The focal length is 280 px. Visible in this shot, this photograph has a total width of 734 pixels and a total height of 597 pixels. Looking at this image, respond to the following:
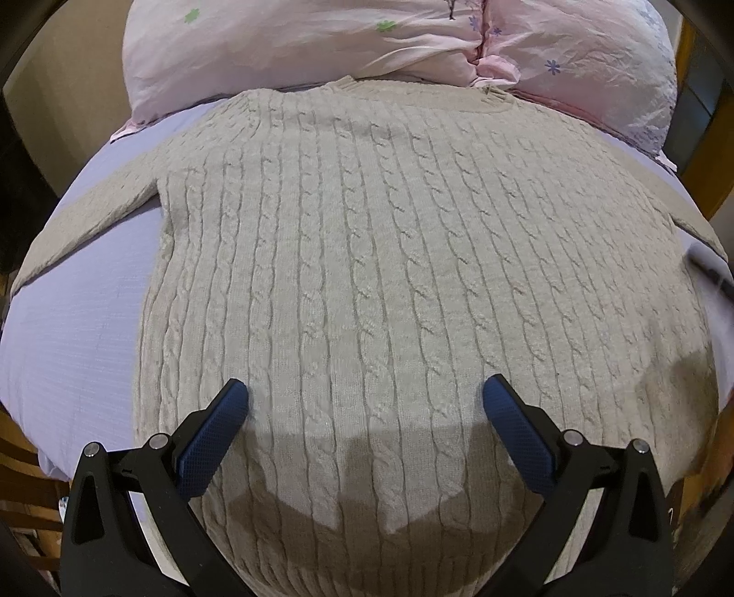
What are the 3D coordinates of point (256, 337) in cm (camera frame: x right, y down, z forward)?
(-4.8, 1.6, 11.9)

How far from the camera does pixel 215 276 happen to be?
0.434 ft

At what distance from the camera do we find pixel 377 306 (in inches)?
4.94

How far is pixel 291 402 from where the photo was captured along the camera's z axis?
0.106 m

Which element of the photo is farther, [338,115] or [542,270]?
[338,115]

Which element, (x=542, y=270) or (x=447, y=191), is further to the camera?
(x=447, y=191)

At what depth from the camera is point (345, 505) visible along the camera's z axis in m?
0.087

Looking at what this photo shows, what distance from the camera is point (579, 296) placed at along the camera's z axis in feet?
0.416

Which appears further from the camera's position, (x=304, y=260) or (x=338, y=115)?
(x=338, y=115)

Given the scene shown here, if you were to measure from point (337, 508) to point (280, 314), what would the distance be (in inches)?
3.40

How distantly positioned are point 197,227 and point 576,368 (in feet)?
0.731

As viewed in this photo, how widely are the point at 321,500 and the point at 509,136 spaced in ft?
0.976

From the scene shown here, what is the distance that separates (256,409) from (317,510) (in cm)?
4.8

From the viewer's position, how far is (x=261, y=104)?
0.215 metres

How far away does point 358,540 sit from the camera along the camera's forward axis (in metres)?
0.080

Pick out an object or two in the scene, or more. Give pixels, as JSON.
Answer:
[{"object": "bed", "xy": [77, 348]}, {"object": "beige cable-knit sweater", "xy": [390, 256]}]

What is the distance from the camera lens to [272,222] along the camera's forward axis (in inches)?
5.91

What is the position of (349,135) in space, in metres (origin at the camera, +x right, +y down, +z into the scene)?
(-0.012, -0.127, 0.191)
